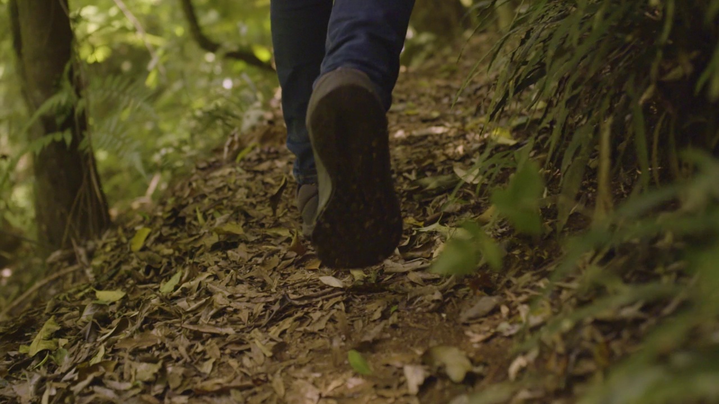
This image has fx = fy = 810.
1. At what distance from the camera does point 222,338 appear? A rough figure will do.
1.17 metres.
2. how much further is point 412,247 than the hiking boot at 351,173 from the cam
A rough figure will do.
0.23 metres.
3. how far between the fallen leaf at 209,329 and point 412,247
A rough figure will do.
0.34 metres.
